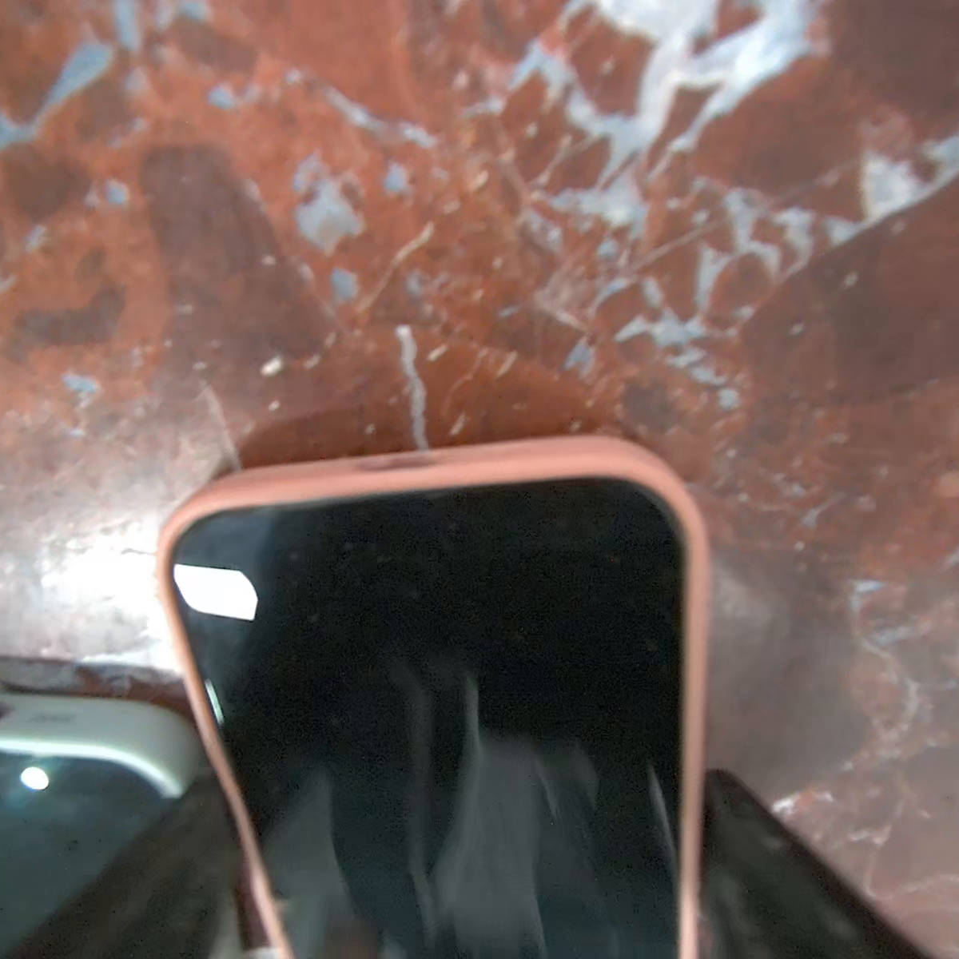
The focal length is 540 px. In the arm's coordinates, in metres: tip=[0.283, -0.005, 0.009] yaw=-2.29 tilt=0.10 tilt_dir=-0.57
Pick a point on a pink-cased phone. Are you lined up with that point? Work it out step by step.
Pink-cased phone: pixel (572, 457)
Spot straight below the gripper: (466, 790)
Error right in the picture ~ 0.015 m
Error up in the picture ~ 0.059 m
Picture right, in the arm's axes = (cos(yaw), sin(yaw)) = (cos(-2.29), sin(-2.29)) = (-0.659, -0.752)
Picture up, in the arm's axes = (-sin(yaw), cos(yaw)) = (0.752, -0.659)
Move = error right * picture right + error up * picture up = 0.015 * (-0.659, -0.752) + 0.059 * (0.752, -0.659) = (0.034, -0.050) m
New position = tip + move = (0.283, -0.005) + (0.034, -0.050) = (0.317, -0.055) m
Length of the move = sqrt(0.034**2 + (-0.050)**2) = 0.060 m
Lined up (within 0.02 m)? 0.060 >= 0.02, so no
